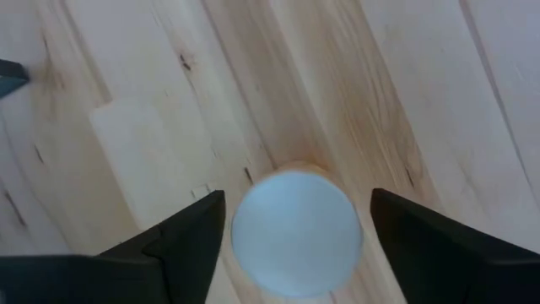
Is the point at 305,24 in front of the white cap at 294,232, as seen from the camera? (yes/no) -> no
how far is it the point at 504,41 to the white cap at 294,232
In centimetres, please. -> approximately 14.5 centimetres
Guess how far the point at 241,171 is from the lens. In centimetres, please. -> approximately 16.2 centimetres
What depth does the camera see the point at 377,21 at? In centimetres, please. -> approximately 14.4 centimetres
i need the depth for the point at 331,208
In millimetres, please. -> approximately 91 millimetres
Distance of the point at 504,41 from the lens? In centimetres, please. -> approximately 13.7 centimetres
